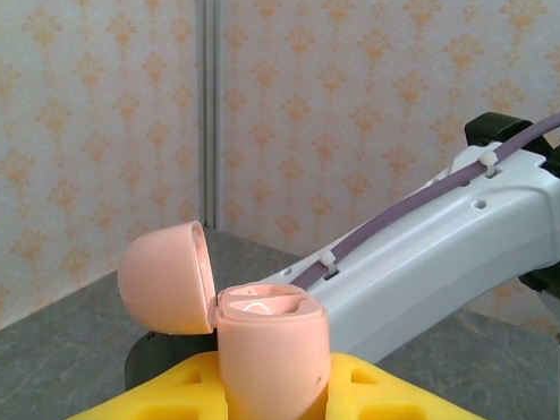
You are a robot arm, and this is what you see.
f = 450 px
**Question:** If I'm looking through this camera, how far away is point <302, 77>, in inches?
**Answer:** 32.9 in

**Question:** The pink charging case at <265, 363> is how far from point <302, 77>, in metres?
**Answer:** 0.814 m

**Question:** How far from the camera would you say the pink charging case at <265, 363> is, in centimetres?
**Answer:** 7.1 cm

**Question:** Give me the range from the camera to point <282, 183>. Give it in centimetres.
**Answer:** 92.8 cm

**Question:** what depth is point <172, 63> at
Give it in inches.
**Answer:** 33.5 in

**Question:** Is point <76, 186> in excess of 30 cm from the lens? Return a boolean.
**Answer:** True

